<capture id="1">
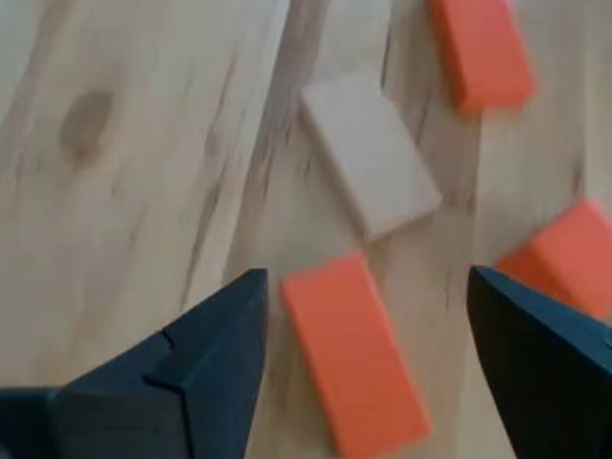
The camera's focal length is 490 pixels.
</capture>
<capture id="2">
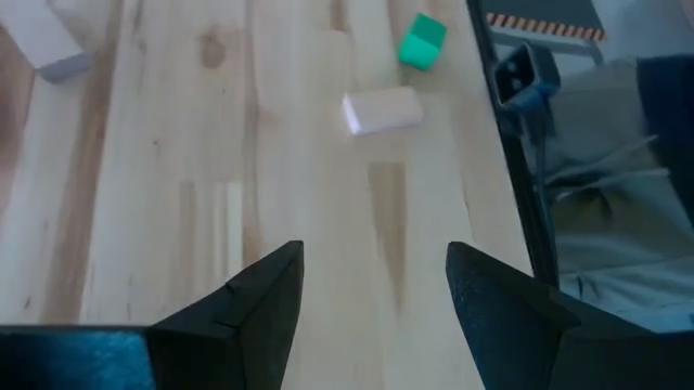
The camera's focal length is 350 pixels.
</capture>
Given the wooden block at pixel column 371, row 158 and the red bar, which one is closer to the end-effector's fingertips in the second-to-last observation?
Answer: red bar
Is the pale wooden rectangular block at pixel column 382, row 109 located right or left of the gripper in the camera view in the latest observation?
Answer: right
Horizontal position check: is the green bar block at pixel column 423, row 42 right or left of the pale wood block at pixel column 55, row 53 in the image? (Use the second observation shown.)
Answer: right
